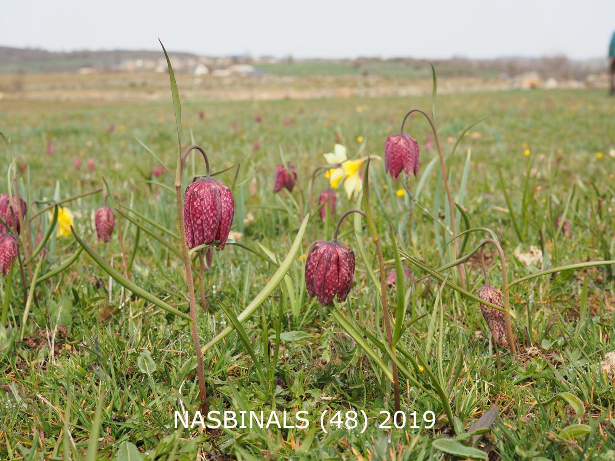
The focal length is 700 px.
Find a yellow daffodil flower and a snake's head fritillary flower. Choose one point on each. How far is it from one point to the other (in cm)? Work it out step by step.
Yellow daffodil flower: at (344, 171), depth ~ 64.1 cm
Snake's head fritillary flower: at (208, 212), depth ~ 37.8 cm
Difference in the image plane ~ 9.9 cm
Depth difference = 64.1 - 37.8 = 26.3 cm
Straight-line distance = sqrt(difference in the image plane**2 + depth difference**2) = sqrt(9.9**2 + 26.3**2) = 28.1 cm
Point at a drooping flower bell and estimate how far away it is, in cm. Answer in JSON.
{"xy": [330, 268], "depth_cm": 38.6}
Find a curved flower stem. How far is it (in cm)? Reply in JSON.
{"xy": [189, 272], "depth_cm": 38.1}
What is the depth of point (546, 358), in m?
0.46
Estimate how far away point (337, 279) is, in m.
0.39
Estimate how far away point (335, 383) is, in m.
0.44
